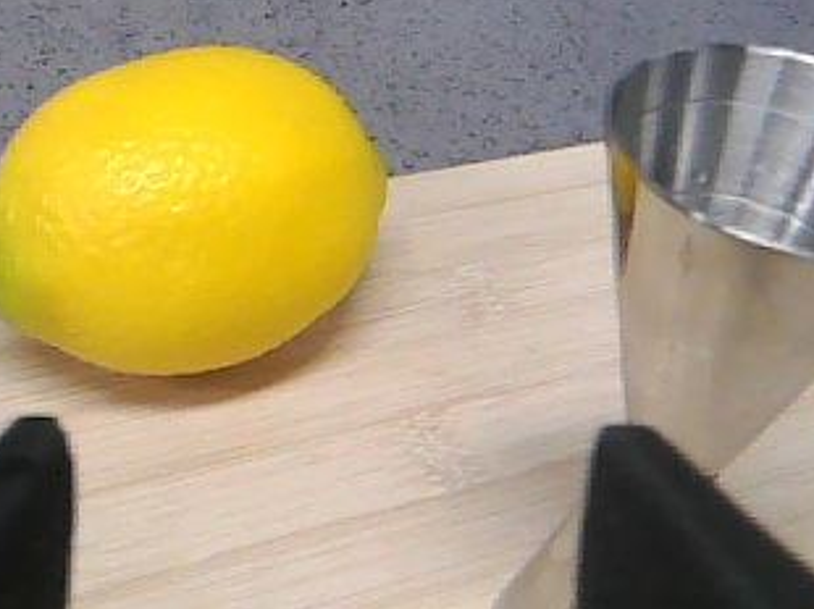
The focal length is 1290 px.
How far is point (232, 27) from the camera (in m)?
0.433
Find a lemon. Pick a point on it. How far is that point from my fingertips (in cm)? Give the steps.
Where the fingertips would meet: at (333, 508), depth ≈ 11.6 cm
Lemon: at (182, 208), depth ≈ 24.3 cm
Forward = object depth - fingertip depth = 24.3 - 11.6 = 12.7 cm
Right of the fingertips ≈ -2.9 cm
Down from the fingertips ≈ -2.0 cm
Distance = √(forward² + right² + down²) = √(12.7² + (-2.9)² + (-2.0)²) = 13.2 cm
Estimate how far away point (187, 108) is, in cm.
25.2
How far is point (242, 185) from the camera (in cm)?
24.7
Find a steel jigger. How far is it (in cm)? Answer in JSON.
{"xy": [789, 192], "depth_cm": 18.3}
